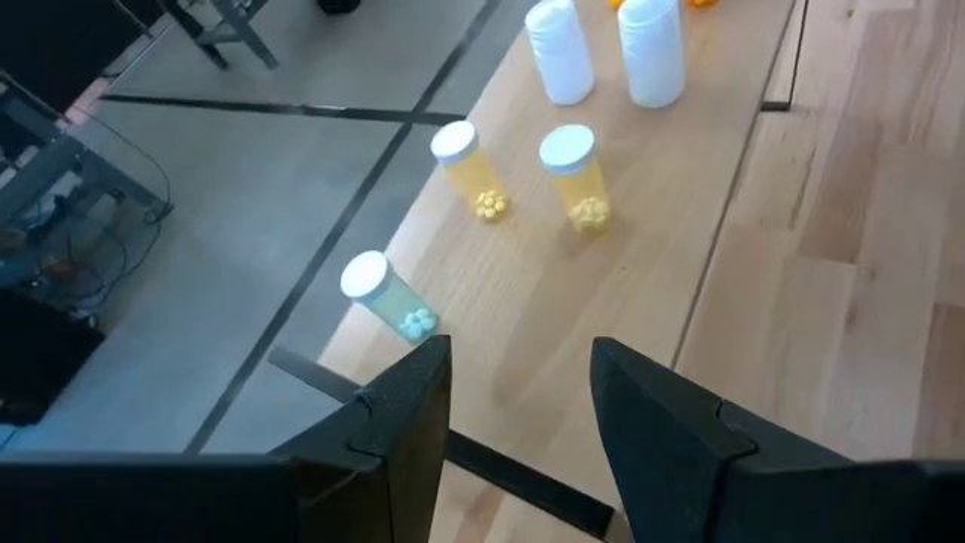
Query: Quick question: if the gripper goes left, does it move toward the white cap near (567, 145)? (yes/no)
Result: no
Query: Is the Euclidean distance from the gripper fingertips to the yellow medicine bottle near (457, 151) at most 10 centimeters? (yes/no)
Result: no
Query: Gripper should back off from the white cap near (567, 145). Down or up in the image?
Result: down
